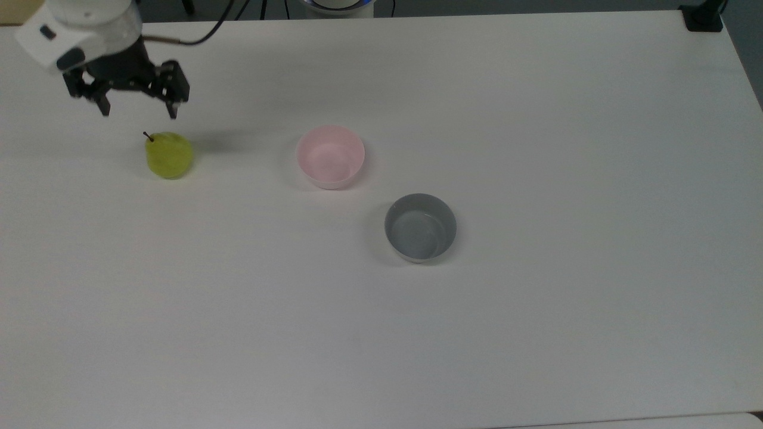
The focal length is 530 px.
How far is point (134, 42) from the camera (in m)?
0.625
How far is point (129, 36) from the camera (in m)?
0.602
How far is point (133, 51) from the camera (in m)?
0.631
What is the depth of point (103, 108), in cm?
74.2
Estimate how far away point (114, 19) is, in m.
0.570
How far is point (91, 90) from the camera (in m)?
0.705
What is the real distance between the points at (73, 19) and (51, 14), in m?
0.032
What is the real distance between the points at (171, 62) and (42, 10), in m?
0.152
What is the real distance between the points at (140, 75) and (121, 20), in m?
0.111
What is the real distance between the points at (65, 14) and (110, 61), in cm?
8.0
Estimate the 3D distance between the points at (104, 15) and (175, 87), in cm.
15.3
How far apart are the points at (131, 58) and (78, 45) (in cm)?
7.0
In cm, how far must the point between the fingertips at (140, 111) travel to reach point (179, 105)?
6.0
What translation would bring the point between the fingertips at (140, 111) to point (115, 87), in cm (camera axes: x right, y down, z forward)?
-0.4, -1.8, -6.6
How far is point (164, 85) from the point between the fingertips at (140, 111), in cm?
6.9
